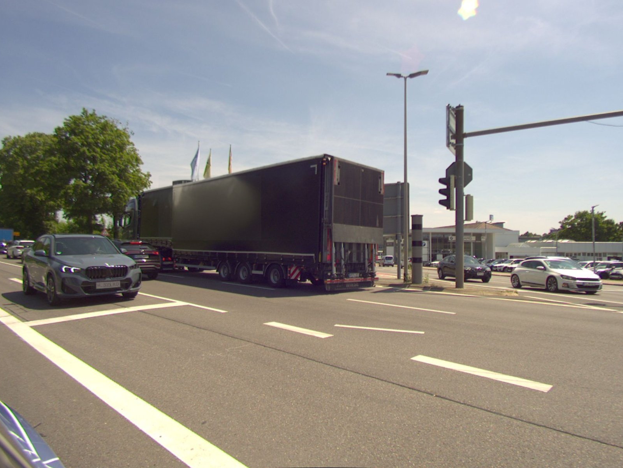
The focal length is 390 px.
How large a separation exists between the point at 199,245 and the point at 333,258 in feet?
24.6

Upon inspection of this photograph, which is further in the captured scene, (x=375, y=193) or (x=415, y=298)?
(x=375, y=193)

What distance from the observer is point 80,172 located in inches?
1864

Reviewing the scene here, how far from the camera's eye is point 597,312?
828 cm

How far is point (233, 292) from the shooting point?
11.5 metres

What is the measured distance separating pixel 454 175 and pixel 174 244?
12449 mm

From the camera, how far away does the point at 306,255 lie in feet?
38.3

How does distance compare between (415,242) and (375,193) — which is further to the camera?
(415,242)

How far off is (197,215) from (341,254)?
8186 mm

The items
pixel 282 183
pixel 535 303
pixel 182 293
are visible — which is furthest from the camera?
pixel 282 183

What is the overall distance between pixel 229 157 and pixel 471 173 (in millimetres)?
31773

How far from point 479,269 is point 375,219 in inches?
547

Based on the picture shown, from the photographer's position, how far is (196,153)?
39.8m

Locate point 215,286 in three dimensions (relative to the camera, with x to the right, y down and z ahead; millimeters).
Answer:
(-3230, 1714, 13258)

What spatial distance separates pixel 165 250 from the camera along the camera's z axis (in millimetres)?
17467

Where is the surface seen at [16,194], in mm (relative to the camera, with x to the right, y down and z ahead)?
(-45597, -5889, 62187)

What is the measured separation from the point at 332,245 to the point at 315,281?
202 cm

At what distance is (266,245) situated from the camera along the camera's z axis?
13.2 meters

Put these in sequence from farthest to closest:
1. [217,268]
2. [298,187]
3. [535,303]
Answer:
[217,268] > [298,187] > [535,303]

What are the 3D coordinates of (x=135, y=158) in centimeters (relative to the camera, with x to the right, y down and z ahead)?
(-2258, -941, 5104)

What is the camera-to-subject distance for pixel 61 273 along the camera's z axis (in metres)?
8.71

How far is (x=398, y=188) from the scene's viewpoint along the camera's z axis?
11989 millimetres

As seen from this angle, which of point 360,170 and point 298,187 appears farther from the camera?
point 298,187
